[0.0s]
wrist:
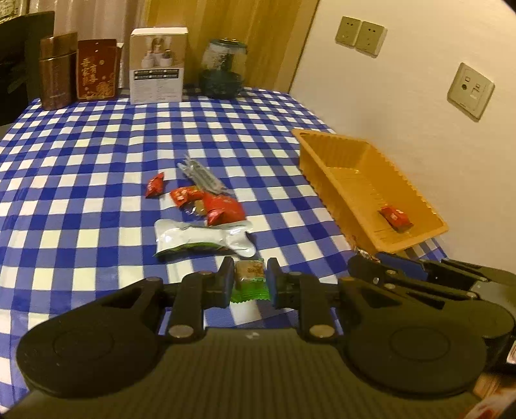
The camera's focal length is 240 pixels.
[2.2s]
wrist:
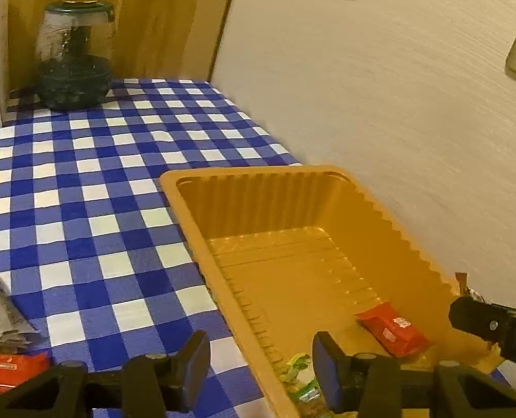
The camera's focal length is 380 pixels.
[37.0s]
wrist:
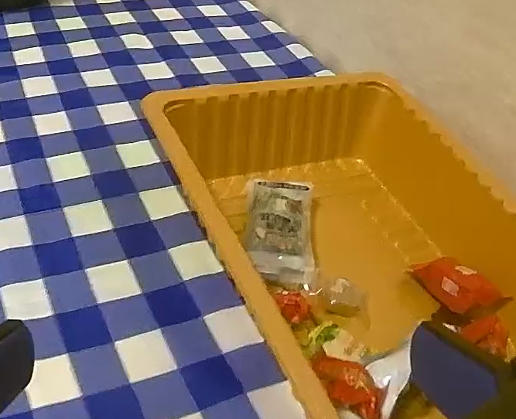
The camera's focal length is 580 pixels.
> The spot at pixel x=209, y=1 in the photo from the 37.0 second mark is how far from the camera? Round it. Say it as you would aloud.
Sixty-six centimetres.
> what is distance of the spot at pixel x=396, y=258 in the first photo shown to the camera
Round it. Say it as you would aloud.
Eighteen centimetres.
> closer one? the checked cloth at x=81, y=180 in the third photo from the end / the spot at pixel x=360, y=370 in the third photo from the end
The spot at pixel x=360, y=370 in the third photo from the end.
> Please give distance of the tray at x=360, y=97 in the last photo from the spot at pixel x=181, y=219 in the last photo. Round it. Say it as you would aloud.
Eighteen centimetres.
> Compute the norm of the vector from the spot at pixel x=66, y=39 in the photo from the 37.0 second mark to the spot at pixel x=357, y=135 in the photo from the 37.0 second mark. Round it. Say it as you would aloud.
Thirty centimetres.
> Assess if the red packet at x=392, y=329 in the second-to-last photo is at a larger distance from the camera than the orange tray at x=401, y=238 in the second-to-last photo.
No.
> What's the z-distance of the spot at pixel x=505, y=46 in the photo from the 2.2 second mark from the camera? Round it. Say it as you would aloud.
Twenty-nine centimetres.
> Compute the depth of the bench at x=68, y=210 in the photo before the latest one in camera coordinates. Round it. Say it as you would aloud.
Thirty-six centimetres.
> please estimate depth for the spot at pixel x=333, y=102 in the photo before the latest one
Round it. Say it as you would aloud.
Forty-nine centimetres.
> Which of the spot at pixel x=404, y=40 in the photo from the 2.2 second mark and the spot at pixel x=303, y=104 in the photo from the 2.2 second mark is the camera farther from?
The spot at pixel x=303, y=104 in the photo from the 2.2 second mark.
